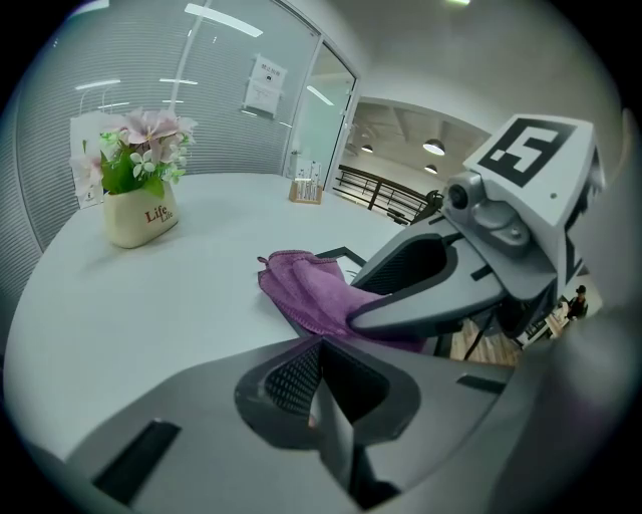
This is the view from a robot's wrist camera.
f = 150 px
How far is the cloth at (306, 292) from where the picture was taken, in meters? about 0.110 meters
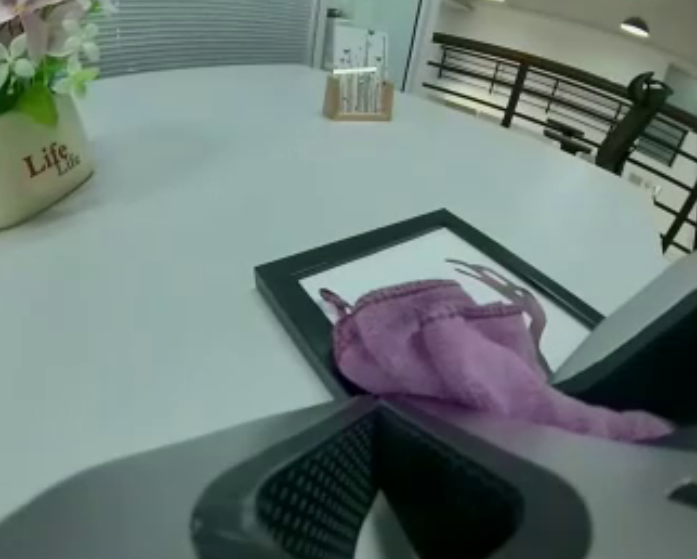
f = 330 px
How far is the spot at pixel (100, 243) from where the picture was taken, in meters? about 0.184 meters
